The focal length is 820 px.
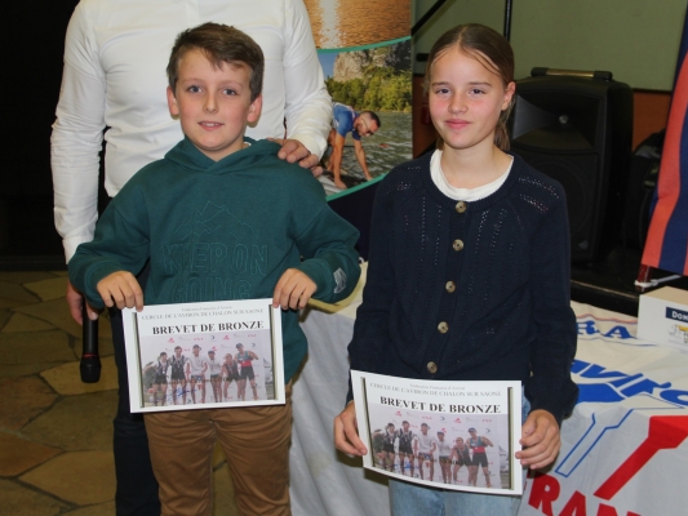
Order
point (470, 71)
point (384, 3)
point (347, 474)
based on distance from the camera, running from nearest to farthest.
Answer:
1. point (470, 71)
2. point (347, 474)
3. point (384, 3)

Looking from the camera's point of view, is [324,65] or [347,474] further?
[324,65]

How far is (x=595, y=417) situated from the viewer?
152 centimetres

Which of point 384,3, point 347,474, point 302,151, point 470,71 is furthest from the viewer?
point 384,3

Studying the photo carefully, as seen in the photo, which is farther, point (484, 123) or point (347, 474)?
point (347, 474)

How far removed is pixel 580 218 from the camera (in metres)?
2.64

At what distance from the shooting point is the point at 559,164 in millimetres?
2645

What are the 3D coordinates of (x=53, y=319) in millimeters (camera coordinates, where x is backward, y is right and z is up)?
(-4093, -1449, -306)

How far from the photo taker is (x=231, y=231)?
58.1 inches

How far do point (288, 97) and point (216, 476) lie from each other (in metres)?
1.37

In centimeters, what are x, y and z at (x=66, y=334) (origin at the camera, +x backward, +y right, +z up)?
(-390, -132, -37)

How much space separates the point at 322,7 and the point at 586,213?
106cm

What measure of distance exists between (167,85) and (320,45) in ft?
3.49

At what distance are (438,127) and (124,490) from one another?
1081mm

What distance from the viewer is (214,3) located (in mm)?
1627

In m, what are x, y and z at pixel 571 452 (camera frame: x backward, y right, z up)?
(-1.57, 0.43, -0.37)

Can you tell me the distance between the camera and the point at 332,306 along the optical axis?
6.72ft

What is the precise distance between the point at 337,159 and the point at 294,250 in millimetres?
1096

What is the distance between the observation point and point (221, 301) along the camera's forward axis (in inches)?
55.5

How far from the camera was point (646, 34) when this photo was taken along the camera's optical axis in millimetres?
4185

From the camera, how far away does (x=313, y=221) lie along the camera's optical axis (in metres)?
1.51

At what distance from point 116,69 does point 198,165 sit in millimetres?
296

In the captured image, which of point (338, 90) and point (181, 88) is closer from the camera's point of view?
point (181, 88)
